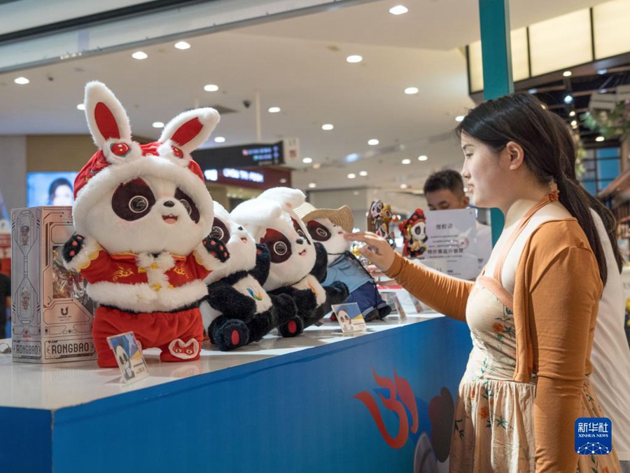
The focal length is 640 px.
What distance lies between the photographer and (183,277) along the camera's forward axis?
128 centimetres

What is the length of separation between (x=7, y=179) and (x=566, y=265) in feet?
32.0

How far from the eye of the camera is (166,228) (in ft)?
4.02

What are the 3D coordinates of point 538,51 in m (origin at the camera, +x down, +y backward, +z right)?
(-1.66, -5.74, 2.01)

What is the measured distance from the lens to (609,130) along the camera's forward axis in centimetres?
717

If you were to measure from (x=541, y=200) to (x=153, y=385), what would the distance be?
2.76 ft

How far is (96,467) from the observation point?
2.72 ft

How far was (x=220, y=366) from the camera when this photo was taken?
1128 mm

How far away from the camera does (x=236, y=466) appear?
107cm

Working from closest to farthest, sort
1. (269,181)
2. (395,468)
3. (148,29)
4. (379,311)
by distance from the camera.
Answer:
(395,468), (379,311), (148,29), (269,181)

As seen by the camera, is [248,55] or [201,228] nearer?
[201,228]

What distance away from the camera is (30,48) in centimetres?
283

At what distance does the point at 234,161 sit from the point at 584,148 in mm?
6866

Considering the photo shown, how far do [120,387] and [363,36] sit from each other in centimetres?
507

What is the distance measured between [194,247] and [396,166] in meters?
13.1

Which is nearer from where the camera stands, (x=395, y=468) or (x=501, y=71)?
(x=395, y=468)

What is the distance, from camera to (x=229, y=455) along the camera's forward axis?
1.06m

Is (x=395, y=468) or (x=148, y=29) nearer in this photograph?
(x=395, y=468)

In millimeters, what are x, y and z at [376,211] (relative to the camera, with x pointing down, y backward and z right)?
(-93, -2439, 233)

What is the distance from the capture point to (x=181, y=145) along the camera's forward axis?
1325mm

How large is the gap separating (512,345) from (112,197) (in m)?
0.84

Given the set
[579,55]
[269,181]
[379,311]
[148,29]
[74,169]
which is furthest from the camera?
[269,181]

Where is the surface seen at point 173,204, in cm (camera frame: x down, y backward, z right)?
(-6, -124, -27)
